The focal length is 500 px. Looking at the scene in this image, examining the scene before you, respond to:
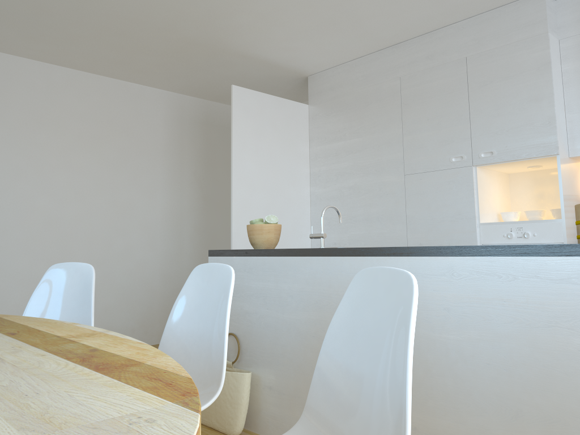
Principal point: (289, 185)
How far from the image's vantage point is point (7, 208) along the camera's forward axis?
4.32 m

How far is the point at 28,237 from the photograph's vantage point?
441 cm

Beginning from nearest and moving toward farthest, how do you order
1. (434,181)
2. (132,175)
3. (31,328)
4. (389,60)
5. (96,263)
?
(31,328) → (434,181) → (389,60) → (96,263) → (132,175)

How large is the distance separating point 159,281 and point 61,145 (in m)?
1.67

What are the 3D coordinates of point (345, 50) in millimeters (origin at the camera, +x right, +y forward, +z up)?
(499, 4481, 1208)

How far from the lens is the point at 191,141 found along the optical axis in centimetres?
569

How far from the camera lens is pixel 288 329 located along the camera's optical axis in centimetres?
250

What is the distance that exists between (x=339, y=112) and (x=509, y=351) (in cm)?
333

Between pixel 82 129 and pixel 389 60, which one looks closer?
pixel 389 60

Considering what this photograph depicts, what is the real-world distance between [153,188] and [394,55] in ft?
9.15

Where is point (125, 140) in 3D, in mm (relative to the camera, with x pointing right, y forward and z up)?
(-1686, 5136, 468)

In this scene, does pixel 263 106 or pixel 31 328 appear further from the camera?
pixel 263 106

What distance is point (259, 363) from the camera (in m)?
2.63

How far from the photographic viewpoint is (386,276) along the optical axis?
3.85 ft

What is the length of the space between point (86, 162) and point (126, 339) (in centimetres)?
395

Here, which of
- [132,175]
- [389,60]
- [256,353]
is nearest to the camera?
[256,353]

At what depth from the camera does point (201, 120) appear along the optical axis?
5811 mm

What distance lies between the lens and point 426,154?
4.06 metres

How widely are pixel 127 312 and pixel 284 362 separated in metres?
2.96

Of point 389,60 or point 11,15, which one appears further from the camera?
point 389,60

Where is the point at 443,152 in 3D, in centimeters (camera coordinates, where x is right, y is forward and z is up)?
(121, 395, 27)

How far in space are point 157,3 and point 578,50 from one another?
297 cm

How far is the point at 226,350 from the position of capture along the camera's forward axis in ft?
5.21
